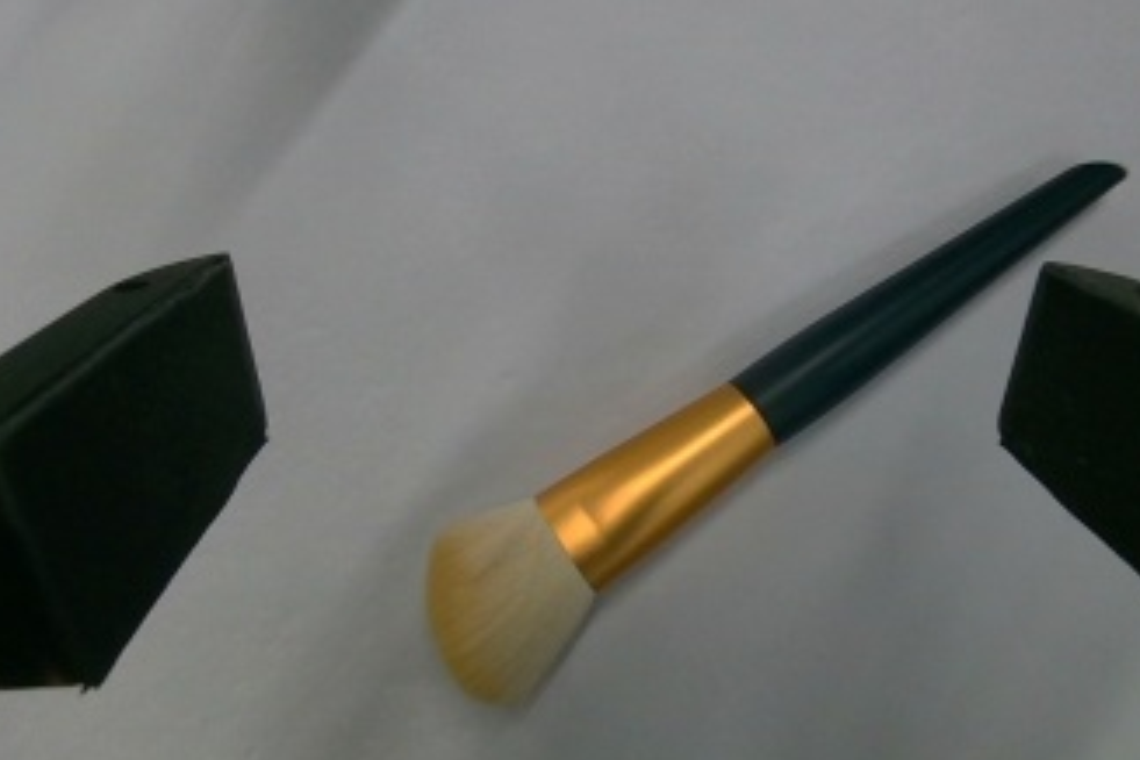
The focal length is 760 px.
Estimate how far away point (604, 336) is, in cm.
16.7
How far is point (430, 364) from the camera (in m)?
0.165
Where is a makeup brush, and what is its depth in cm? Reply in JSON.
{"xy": [524, 559], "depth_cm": 14.3}
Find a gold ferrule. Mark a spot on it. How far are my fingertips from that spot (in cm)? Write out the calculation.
Where the fingertips would meet: at (623, 323), depth ≈ 10.8 cm
Gold ferrule: at (643, 486), depth ≈ 14.8 cm
Forward = object depth - fingertip depth = 14.8 - 10.8 = 4.0 cm
Right of the fingertips ≈ 0.6 cm
Down from the fingertips ≈ 3.0 cm
Total distance = √(forward² + right² + down²) = √(4.0² + 0.6² + 3.0²) = 5.0 cm
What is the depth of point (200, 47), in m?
0.175
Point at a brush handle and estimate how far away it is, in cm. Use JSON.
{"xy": [814, 371], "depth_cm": 15.4}
